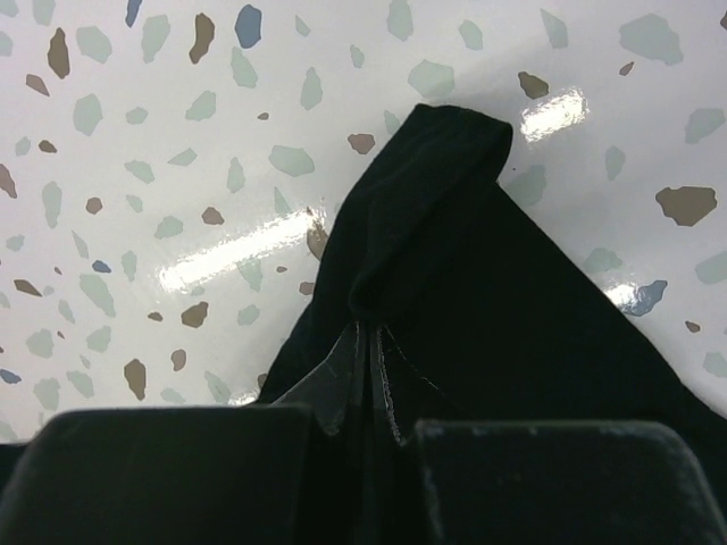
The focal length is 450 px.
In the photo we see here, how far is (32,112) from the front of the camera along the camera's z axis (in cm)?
21.3

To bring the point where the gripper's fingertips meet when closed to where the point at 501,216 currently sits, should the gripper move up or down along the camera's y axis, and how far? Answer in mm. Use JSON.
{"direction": "up", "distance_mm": 43}

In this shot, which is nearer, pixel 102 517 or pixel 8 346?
pixel 102 517

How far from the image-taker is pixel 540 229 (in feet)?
0.58

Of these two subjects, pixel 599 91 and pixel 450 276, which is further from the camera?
pixel 450 276

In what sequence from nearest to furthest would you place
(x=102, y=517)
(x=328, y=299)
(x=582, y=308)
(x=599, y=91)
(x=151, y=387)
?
(x=102, y=517)
(x=599, y=91)
(x=582, y=308)
(x=328, y=299)
(x=151, y=387)

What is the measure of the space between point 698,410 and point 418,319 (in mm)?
118

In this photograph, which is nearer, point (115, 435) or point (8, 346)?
point (115, 435)

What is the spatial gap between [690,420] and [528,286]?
85 millimetres

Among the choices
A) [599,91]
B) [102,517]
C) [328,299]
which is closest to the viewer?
[102,517]

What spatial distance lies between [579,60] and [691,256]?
0.274 feet

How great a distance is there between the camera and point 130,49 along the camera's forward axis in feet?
0.63

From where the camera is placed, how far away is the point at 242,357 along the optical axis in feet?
0.73

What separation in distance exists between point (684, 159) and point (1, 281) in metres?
0.33

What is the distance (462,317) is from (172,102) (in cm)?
15.8

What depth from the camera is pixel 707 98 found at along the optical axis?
15.2 cm

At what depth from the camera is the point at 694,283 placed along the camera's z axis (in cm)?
16.8

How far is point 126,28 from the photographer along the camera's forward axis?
191 millimetres

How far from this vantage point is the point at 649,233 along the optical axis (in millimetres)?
167

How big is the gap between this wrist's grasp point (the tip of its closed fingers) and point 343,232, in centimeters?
5.7

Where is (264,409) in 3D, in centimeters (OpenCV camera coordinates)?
(-0.8, 1.0, 3.4)

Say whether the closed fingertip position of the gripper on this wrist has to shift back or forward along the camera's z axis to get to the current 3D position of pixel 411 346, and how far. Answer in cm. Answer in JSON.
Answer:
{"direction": "forward", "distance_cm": 5.2}

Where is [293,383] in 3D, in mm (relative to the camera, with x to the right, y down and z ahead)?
(-39, 51, 221)

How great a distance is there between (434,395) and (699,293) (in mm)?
142

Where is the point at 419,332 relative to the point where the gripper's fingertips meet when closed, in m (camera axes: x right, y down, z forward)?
(0.022, 0.005, 0.049)

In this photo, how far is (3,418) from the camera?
10.93 inches

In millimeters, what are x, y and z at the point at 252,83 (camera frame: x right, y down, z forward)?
(-50, -82, 185)
